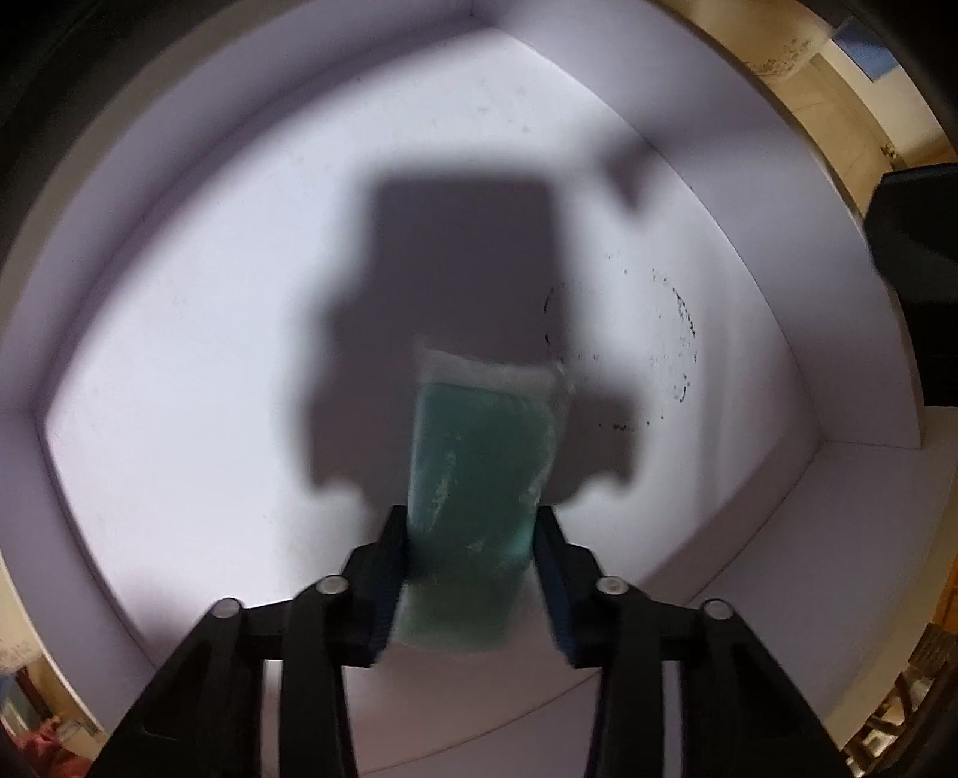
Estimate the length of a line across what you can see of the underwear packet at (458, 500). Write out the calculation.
True size ≈ 3.9 cm
Opposite edges: (407, 495), (536, 509)
Size in the image = sqrt((536 - 407)^2 + (509 - 495)^2) = 130 px
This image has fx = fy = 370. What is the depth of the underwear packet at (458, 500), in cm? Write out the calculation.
Distance from the camera = focal length * true size / size in the image = 370 * 3.9 / 130 = 11.1 cm
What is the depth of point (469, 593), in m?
0.105
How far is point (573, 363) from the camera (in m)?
0.139
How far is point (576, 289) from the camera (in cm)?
13.8
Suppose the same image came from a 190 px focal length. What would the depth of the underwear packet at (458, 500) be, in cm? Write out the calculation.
Distance from the camera = focal length * true size / size in the image = 190 * 3.9 / 130 = 5.7 cm
